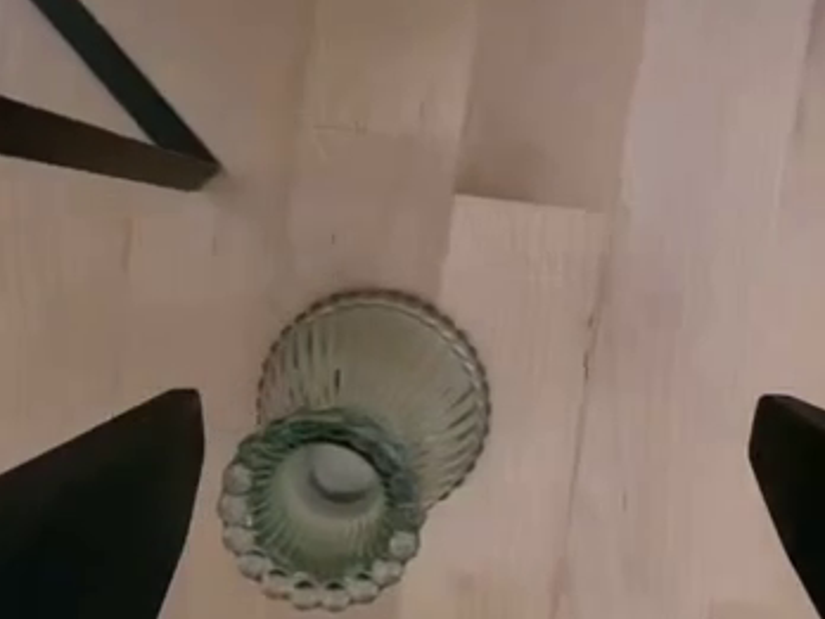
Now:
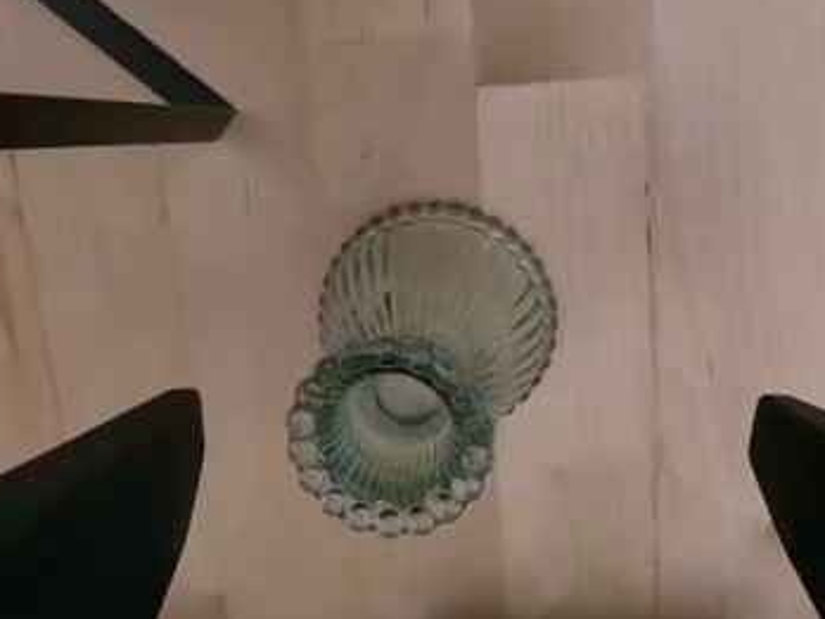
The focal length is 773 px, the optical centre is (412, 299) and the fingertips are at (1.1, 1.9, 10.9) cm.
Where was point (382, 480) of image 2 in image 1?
[303, 551]
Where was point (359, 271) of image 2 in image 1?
[311, 344]
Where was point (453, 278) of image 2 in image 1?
[402, 367]
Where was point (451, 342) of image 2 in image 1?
[392, 428]
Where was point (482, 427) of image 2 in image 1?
[414, 513]
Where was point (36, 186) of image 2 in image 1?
[3, 200]
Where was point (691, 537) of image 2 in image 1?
out of view
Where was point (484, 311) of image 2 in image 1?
[426, 405]
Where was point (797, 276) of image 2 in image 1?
[715, 425]
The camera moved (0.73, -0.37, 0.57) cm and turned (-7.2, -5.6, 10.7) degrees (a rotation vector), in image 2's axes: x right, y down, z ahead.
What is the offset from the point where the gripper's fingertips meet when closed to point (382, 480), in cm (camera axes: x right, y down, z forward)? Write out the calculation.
Match in image 1: (303, 551)
Lens distortion: small
With the camera's turn undone = (303, 551) rotated by (7.2, 5.6, -10.7) degrees = (419, 455)
Shift in x = 419 − 382 = 37 px
Pixels from centre = 419 − 412 = 7 px
Depth = (focal length × move right − pixels from centre × move ahead) / shift = (773 × 0.73 − 7 × 0.57) / 37 = (564.29 − 3.99) / 37 = 560.3 / 37 = 15.1 cm
Right of the camera = (x − centre x) × depth / focal length = (382 − 412) × 15.1 / 773 = -0.6 cm
Down from the camera = (y − centre y) × depth / focal length = (480 − 299) × 15.1 / 773 = 3.5 cm
From the fingertips = (right, down, depth) − fingertips = (-0.6, 3.5, 15.1) − (1.1, 1.9, 10.9) = (-1.7, 1.6, 4.2) cm
Between the fingers? no
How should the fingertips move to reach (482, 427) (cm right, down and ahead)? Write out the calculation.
Match in image 1: (414, 513)
Lens distortion: small
With the camera's turn undone = (414, 513) rotated by (7.2, 5.6, -10.7) degrees = (519, 402)
Shift in x = 519 − 482 = 37 px
Pixels from centre = 519 − 412 = 107 px
Depth = (focal length × move right − pixels from centre × move ahead) / shift = (773 × 0.73 − 107 × 0.57) / 37 = (564.29 − 60.99) / 37 = 503.3 / 37 = 13.6 cm
Right of the camera = (x − centre x) × depth / focal length = (482 − 412) × 13.6 / 773 = 1.2 cm
Down from the camera = (y − centre y) × depth / focal length = (427 − 299) × 13.6 / 773 = 2.3 cm
From the fingertips = (right, down, depth) − fingertips = (1.2, 2.3, 13.6) − (1.1, 1.9, 10.9) = (0.1, 0.4, 2.7) cm
Between the fingers? no
